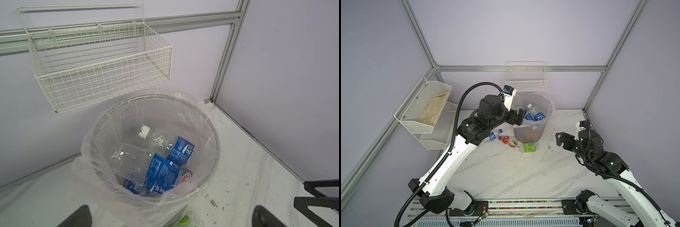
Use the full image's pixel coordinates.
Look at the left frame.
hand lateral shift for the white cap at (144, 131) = 6.9 centimetres left
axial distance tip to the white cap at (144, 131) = 29.8 centimetres
